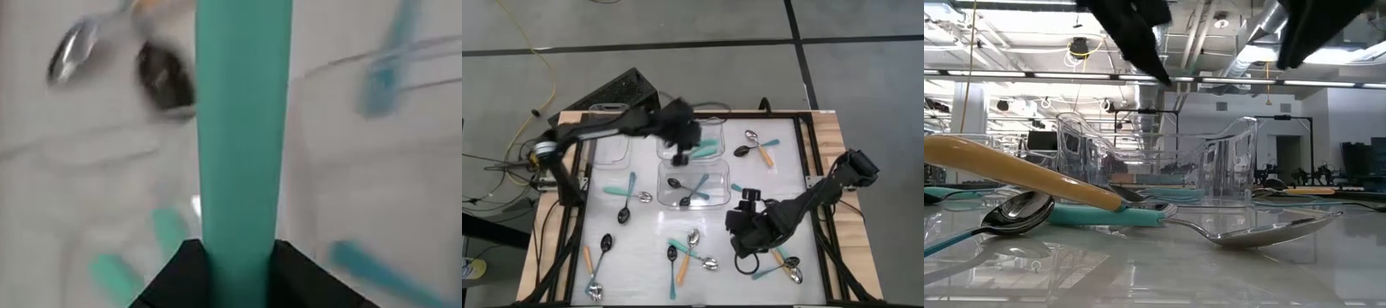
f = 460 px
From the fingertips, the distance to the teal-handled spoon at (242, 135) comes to 4.1 cm.
